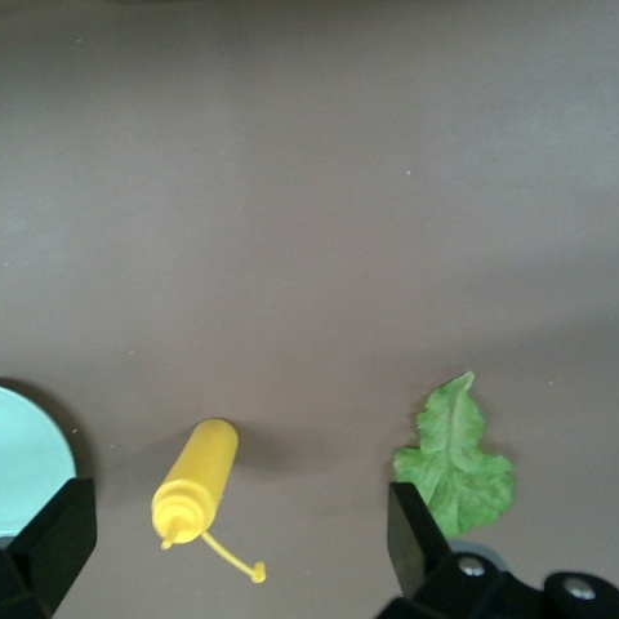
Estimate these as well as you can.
Prompt: If the wrist turned the camera away from the bottle at (188,495), would it be turning right or left?
Response: right

Prompt: Of the two upright gridlines in a rule-of-thirds overlay, which one, left or right, is closer to the leaf?
Response: right

Prompt: If I crop a thin strip at a time from the left side, which of the leaf or the bottle at (188,495) stays in the picture longer?
Response: the leaf

